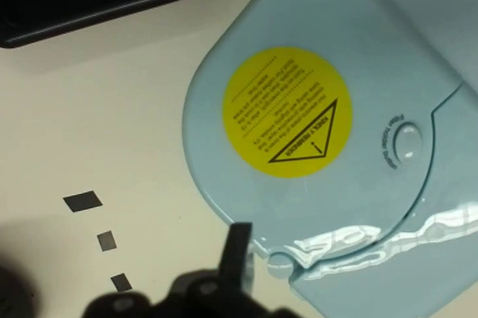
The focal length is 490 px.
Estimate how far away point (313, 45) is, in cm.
22.7
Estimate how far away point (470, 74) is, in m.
0.224
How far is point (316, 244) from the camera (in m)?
0.255
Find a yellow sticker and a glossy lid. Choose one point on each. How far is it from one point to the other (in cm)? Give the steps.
Yellow sticker: pixel (286, 112), depth ≈ 23.8 cm
Glossy lid: pixel (377, 83), depth ≈ 22.7 cm
Offset across the image ≈ 4.4 cm
Depth offset = 23.8 − 22.7 = 1.1 cm
Total distance = √(offset across the image² + depth offset²) = √(4.4² + 1.1²) = 4.5 cm
